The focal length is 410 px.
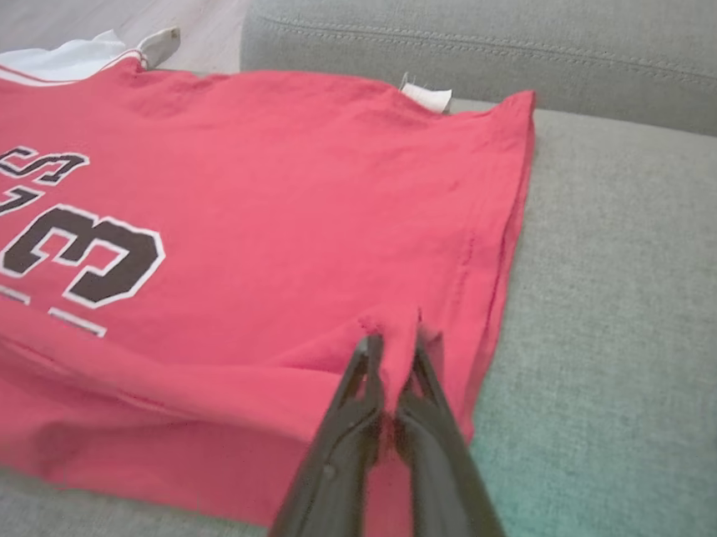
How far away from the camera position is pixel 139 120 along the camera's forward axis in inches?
10.22

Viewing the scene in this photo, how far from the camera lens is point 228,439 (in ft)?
0.430

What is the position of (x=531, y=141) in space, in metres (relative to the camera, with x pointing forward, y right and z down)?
(0.214, 0.089, -0.065)

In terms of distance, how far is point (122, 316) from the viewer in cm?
16.7

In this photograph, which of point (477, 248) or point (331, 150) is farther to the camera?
point (331, 150)

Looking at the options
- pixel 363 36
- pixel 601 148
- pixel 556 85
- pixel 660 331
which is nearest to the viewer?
pixel 660 331

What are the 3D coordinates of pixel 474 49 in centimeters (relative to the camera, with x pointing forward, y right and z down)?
(35.0, 9.6, -17.9)

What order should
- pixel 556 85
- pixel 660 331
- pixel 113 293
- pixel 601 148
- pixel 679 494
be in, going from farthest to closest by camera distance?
pixel 556 85, pixel 601 148, pixel 113 293, pixel 660 331, pixel 679 494

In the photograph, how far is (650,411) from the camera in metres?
0.128

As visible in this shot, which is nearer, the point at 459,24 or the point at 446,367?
the point at 446,367

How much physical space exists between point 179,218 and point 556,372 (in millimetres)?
174

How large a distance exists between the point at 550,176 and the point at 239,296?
6.20 inches

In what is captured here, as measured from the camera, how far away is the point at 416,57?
36.7 centimetres

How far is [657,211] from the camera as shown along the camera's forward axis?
0.183 m

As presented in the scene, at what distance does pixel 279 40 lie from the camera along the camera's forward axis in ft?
1.339

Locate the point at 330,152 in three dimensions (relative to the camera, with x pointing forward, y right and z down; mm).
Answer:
(220, -14, -59)

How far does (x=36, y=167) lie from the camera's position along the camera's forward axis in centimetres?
23.9

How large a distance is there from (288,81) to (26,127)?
0.163 meters

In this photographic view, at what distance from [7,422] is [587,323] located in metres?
0.211

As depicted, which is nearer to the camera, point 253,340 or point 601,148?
point 253,340

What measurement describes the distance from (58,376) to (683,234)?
0.255m

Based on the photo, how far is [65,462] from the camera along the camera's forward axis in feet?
0.446

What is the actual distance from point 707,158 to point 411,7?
26.5 cm
